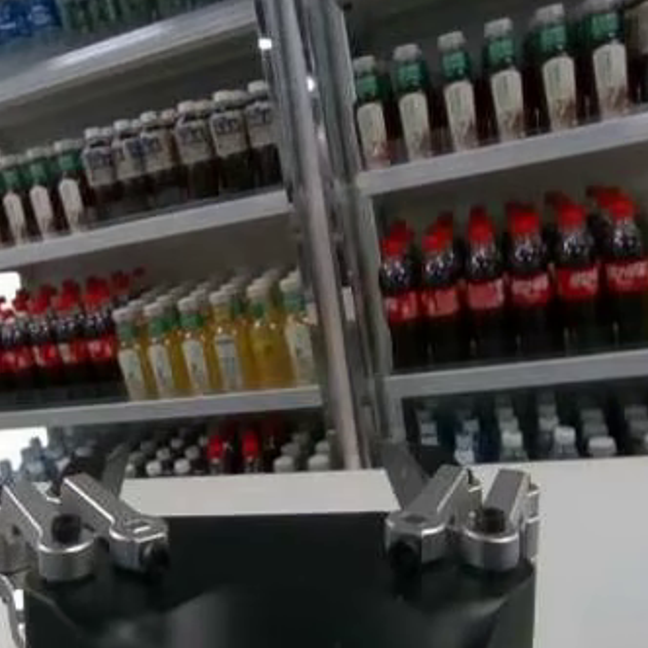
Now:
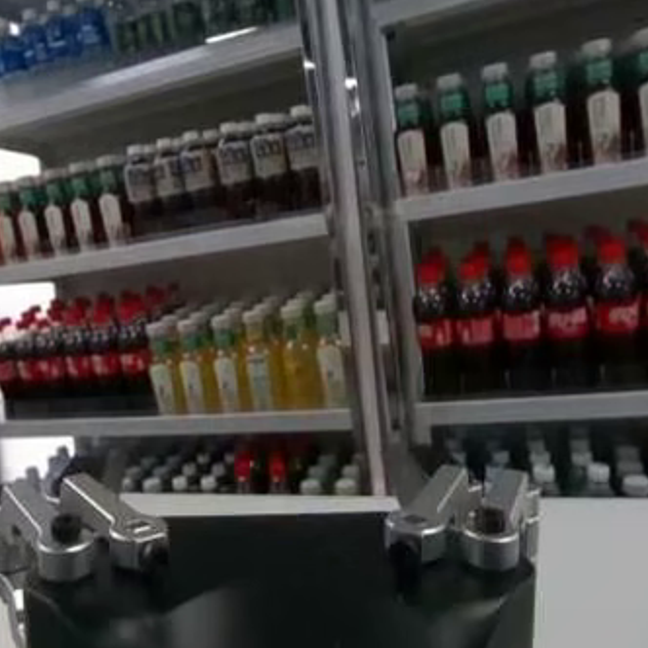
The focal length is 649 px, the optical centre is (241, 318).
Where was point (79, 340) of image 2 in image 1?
[45, 329]
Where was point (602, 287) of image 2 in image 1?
[562, 253]
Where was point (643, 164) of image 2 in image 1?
[599, 129]
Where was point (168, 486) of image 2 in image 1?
[142, 472]
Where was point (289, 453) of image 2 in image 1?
[262, 433]
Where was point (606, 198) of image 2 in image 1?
[565, 165]
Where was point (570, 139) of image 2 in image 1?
[527, 106]
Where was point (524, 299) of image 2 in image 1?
[487, 268]
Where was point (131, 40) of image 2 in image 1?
[83, 19]
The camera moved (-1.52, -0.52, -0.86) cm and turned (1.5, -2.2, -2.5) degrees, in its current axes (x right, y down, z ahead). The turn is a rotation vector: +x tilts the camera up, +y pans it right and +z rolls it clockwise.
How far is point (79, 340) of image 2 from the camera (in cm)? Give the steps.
Same point in image 1: (45, 329)
Lens distortion: small
Corrected for the turn = (45, 329) rotated by (-1.5, 2.2, 2.5) degrees = (71, 338)
Disparity in x = 71 - 79 = -8 px, too small to triangulate
Estimated depth ≈ 140.7 cm
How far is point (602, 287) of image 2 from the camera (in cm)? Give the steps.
Same point in image 1: (562, 253)
Lens distortion: small
Corrected for the turn = (562, 253) rotated by (-1.5, 2.2, 2.5) degrees = (595, 284)
Disparity in x = 595 - 602 = -7 px, too small to triangulate
Estimated depth ≈ 101.4 cm
